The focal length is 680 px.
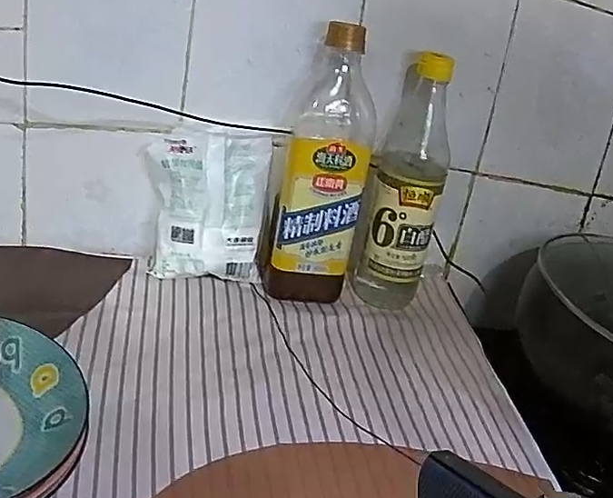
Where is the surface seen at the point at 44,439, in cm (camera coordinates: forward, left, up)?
(38.9, 16.4, -11.9)

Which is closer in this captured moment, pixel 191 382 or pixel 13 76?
pixel 191 382

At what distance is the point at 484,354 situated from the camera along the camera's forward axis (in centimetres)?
63.1

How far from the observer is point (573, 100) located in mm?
671

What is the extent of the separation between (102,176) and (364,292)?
0.927 feet

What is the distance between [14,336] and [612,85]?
63.5 cm

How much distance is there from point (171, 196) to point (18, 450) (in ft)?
0.982

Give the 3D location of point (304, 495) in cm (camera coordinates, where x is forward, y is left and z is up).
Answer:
(43.1, -0.1, -16.4)

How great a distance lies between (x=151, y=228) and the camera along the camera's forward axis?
2.204ft

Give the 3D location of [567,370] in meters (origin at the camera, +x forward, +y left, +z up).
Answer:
(0.542, -0.225, -0.098)

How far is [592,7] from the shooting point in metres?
0.625

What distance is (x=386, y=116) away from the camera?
2.130 ft

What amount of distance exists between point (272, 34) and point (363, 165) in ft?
0.479

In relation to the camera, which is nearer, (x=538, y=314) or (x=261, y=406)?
(x=261, y=406)

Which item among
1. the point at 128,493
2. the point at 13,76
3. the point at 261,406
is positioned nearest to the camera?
the point at 128,493

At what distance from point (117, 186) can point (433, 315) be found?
342 mm

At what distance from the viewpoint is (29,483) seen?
33.8cm

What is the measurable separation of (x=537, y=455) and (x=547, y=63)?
0.385 meters

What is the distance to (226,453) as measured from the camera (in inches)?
17.83

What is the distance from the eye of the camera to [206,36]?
1.939 feet

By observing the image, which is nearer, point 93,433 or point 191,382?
point 93,433

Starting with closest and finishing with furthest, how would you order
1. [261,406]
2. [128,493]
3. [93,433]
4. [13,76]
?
[128,493] → [93,433] → [261,406] → [13,76]

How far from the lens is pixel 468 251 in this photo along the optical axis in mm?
740
